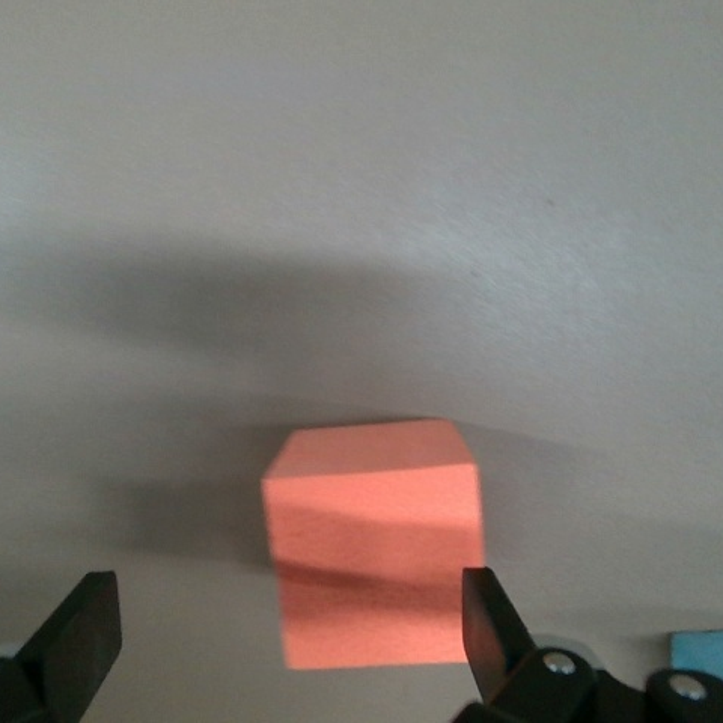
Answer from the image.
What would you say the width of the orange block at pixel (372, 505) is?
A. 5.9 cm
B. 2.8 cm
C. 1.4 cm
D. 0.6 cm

A.

